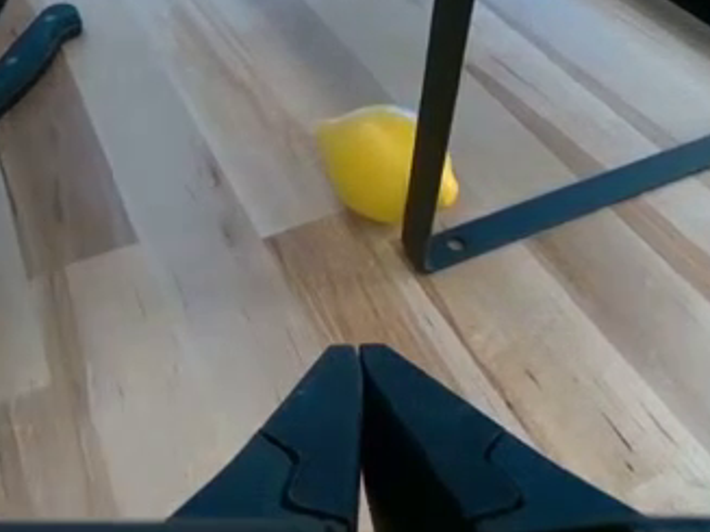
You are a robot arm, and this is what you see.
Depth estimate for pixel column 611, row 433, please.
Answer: Approx. 22.9 cm
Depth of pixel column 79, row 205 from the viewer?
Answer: Approx. 28.3 cm
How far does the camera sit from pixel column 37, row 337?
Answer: Approx. 24.0 cm
